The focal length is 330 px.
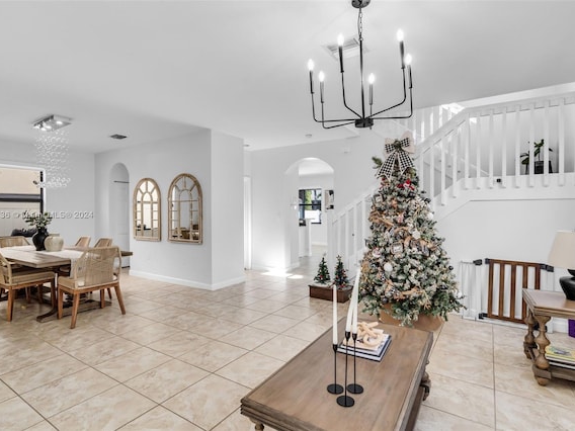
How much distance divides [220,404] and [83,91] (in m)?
3.52

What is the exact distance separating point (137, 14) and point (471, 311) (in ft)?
14.7

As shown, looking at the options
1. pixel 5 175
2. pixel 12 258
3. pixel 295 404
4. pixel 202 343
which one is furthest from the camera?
pixel 5 175

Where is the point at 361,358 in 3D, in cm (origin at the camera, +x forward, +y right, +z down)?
(175, 40, 77)

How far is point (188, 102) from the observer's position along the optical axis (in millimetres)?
4015

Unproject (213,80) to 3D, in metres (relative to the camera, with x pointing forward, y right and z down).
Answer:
(3.35, -0.77, -1.39)

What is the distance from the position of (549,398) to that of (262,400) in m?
2.24

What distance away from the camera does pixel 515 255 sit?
3.74 m

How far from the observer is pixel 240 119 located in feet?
15.7

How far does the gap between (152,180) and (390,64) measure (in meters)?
4.79

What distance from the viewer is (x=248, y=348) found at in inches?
124

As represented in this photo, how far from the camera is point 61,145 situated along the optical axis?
6480 mm

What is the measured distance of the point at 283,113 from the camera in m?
4.51

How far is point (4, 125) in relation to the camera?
5023 mm

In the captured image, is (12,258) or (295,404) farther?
(12,258)

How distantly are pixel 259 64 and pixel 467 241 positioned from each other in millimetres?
3150

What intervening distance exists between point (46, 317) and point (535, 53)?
230 inches

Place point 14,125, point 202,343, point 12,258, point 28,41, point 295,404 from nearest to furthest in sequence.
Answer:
point 295,404
point 28,41
point 202,343
point 12,258
point 14,125

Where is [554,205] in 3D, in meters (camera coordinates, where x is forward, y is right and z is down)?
(3.56, 2.92, -0.11)

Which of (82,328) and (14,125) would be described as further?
(14,125)

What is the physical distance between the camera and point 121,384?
251 cm

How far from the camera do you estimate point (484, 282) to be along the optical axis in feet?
12.8

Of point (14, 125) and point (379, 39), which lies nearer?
point (379, 39)
